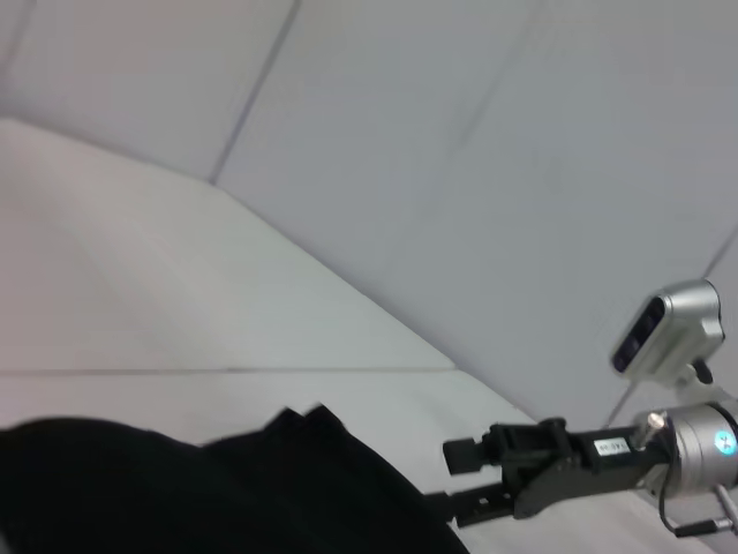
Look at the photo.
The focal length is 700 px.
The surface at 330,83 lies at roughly 1.079 m from the camera.
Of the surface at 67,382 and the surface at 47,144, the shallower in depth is the surface at 67,382.
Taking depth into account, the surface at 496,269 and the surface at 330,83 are 0.388 m apart.
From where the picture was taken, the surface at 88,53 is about 0.942 m away.
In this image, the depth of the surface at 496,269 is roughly 0.960 m.
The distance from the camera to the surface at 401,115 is 1.027 m.
